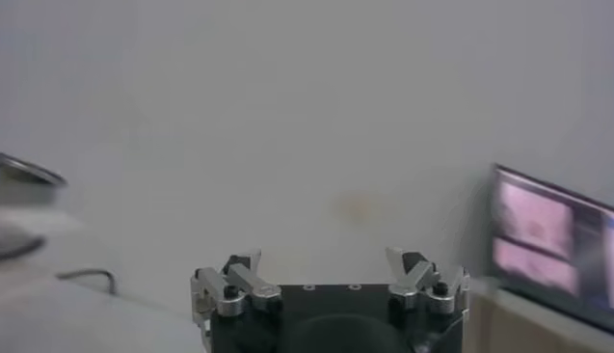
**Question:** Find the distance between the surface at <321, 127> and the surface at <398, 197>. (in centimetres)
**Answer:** About 22.7 cm.

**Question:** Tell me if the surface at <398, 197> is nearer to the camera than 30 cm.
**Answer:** No.

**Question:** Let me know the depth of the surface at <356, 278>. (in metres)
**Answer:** About 0.671 m.

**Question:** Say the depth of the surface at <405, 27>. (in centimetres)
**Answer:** About 73.5 cm.

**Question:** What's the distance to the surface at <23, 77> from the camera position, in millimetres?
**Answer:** About 653 mm.

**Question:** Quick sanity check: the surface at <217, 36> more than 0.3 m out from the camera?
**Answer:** Yes.

